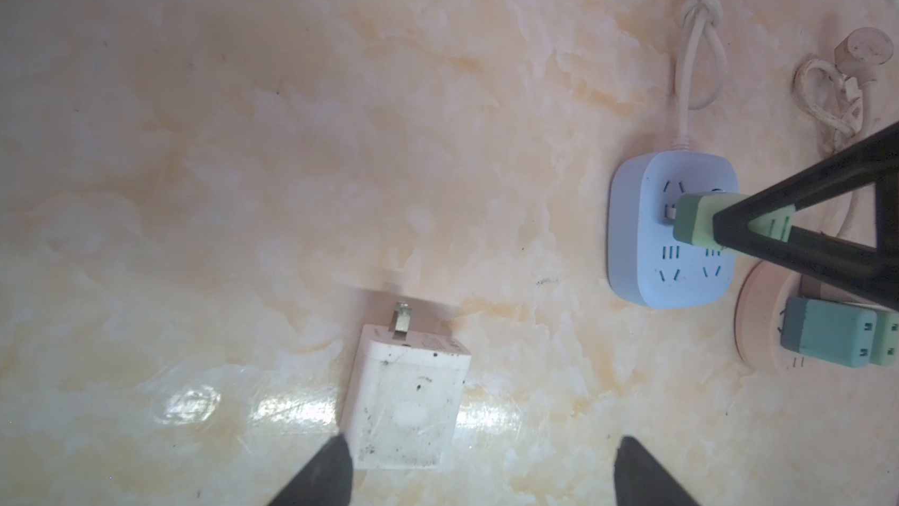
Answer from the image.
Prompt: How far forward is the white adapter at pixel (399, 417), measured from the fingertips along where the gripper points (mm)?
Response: about 58mm

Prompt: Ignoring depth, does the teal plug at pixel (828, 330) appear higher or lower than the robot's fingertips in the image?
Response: higher

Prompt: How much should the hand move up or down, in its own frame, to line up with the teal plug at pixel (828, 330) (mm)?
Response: down by 81mm

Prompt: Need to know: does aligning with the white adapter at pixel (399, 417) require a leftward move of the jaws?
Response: yes

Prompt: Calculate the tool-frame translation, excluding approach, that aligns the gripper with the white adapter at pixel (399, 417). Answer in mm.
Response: left by 36mm; down by 53mm

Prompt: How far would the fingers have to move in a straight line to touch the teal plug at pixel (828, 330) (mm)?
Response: about 318mm

